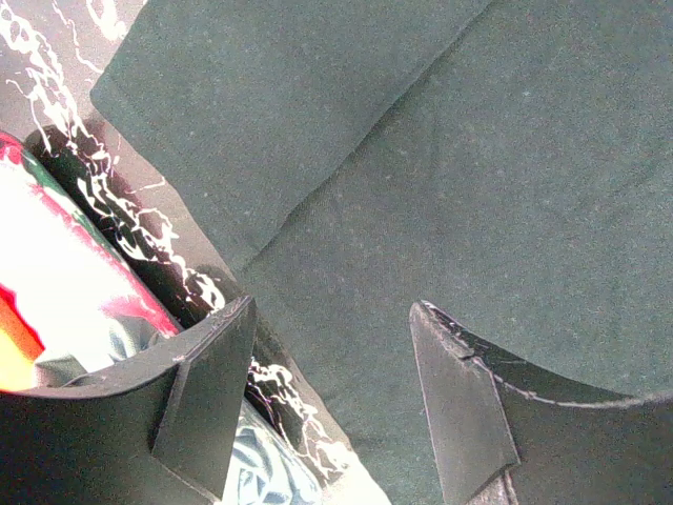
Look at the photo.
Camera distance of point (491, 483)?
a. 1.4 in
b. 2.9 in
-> b
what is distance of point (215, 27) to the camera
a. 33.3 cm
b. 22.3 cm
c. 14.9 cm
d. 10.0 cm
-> b
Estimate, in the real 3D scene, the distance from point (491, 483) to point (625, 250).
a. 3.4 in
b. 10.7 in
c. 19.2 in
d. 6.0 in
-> d
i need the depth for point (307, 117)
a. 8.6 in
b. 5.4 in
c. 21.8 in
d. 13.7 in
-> a
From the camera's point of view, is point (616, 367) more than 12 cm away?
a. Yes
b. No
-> a
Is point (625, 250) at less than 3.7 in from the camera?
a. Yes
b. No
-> b
